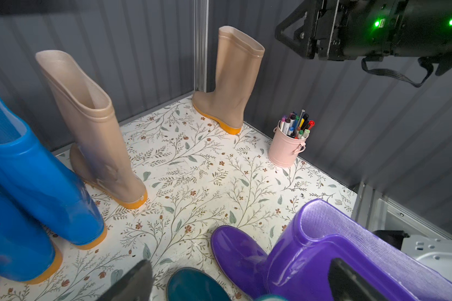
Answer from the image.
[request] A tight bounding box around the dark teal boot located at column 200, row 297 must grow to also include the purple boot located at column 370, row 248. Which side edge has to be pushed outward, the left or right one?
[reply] Right
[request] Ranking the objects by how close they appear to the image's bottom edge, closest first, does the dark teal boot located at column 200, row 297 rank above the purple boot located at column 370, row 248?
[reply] Yes
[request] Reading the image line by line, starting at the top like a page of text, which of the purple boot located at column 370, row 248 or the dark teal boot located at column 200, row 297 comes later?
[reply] The dark teal boot
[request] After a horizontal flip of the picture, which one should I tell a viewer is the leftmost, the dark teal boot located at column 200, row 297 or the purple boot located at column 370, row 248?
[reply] The purple boot
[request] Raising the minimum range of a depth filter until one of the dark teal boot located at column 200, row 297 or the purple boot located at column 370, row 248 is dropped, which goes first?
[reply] The purple boot
